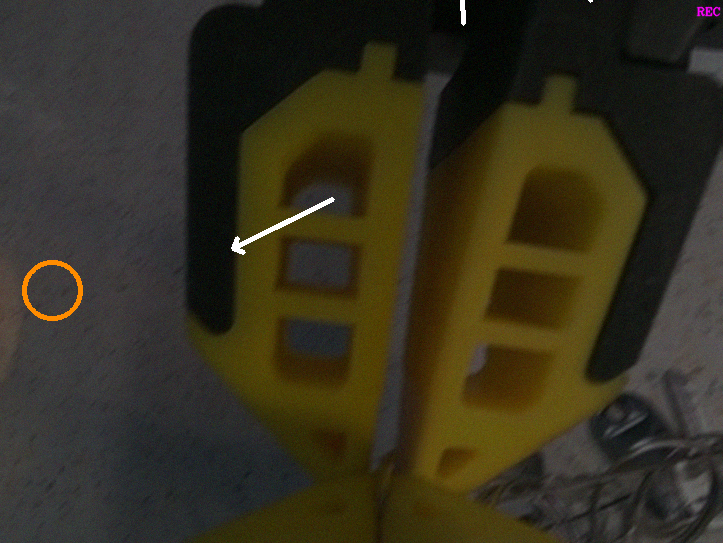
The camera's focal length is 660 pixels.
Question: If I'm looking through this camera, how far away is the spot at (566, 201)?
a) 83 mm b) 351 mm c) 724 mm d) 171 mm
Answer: a

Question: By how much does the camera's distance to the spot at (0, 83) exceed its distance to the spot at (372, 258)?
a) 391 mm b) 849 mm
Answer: a

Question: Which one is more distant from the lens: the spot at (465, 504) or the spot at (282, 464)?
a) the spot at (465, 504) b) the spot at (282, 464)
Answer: b

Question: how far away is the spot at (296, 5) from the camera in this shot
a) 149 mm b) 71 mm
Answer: b

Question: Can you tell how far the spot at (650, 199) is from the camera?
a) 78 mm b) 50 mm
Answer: a

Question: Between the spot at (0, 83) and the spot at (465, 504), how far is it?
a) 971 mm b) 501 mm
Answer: b

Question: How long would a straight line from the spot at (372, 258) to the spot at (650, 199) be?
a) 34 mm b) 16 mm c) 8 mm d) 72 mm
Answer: a

